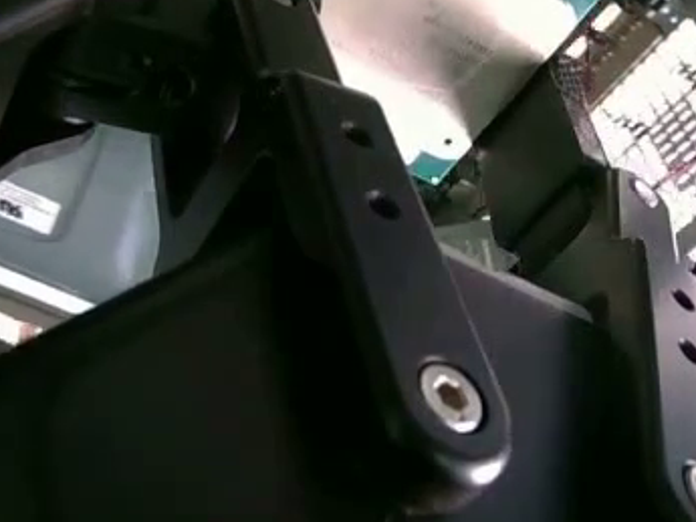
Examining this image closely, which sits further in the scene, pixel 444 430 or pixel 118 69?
pixel 118 69

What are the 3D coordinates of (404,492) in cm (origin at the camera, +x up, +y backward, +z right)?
(-1.9, -6.8, 0.5)

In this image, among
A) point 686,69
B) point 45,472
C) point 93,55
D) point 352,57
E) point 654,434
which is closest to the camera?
point 45,472

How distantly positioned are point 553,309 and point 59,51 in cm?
7.1

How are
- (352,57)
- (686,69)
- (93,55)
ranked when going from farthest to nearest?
(686,69), (352,57), (93,55)

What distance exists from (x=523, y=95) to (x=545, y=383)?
0.084m

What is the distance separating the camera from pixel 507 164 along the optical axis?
156mm

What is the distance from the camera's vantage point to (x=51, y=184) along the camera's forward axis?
11.28 inches

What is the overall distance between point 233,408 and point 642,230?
71mm

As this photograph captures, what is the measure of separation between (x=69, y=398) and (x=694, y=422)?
63 millimetres

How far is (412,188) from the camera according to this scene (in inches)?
3.51

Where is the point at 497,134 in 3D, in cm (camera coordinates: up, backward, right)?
(2.6, -16.2, 3.1)

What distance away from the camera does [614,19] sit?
338 millimetres

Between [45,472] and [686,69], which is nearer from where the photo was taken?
[45,472]

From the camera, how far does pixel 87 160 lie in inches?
11.91

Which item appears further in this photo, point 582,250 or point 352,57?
point 352,57

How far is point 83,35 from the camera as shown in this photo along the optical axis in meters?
0.102

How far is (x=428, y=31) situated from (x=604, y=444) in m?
0.087

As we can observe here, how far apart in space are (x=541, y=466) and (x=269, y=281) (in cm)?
3.3

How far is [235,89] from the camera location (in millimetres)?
105

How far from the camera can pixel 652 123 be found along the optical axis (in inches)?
15.89

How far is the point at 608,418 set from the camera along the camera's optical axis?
90mm

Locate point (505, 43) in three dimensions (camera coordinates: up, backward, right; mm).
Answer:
(42, -150, 30)
